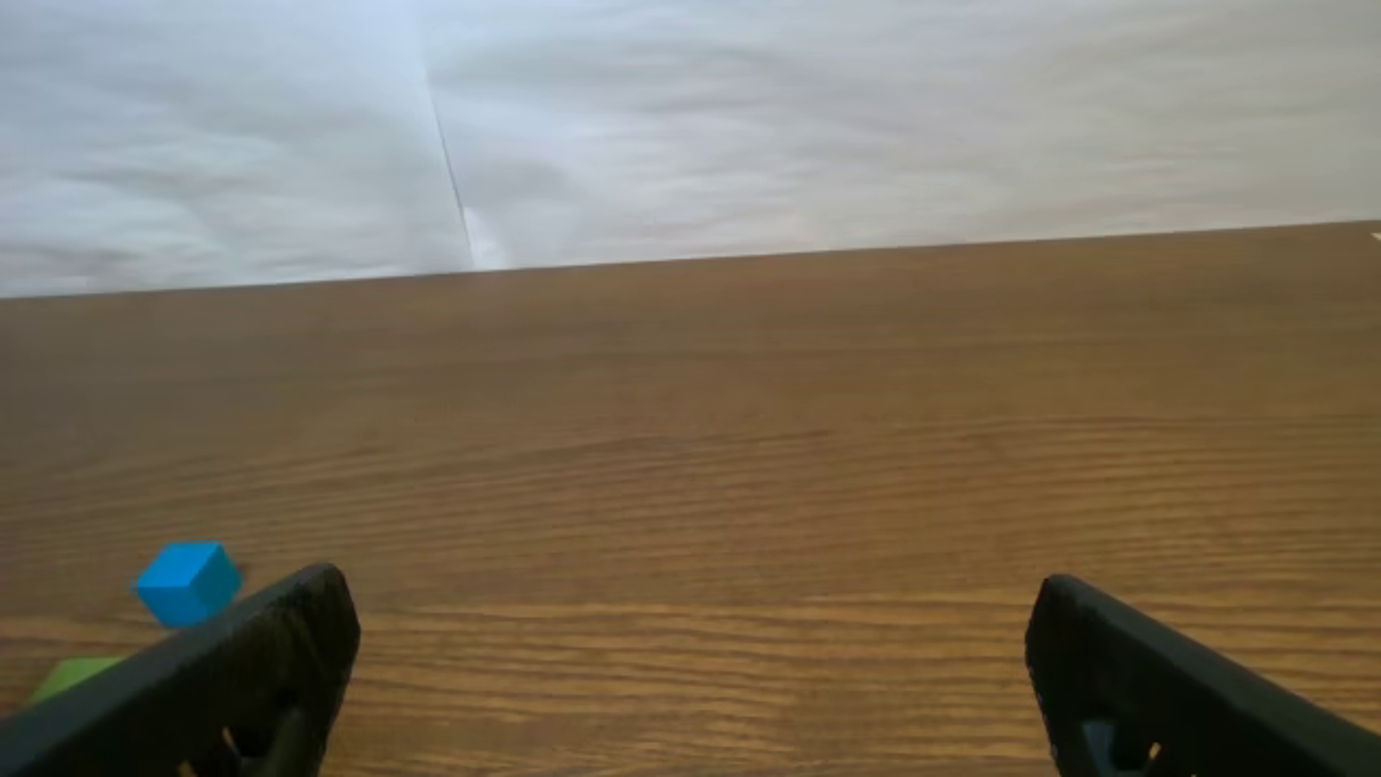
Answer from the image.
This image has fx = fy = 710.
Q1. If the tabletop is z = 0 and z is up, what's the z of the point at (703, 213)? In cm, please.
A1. 4.0

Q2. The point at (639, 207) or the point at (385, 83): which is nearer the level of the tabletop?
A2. point at (639, 207)

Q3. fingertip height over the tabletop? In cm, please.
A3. 17.1

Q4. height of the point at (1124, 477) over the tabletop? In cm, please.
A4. 0.0

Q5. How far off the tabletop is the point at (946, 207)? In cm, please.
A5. 3.3

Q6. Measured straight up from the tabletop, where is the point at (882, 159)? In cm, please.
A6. 7.8

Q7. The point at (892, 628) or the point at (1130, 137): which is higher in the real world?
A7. point at (1130, 137)

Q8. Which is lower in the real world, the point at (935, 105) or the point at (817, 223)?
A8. point at (817, 223)

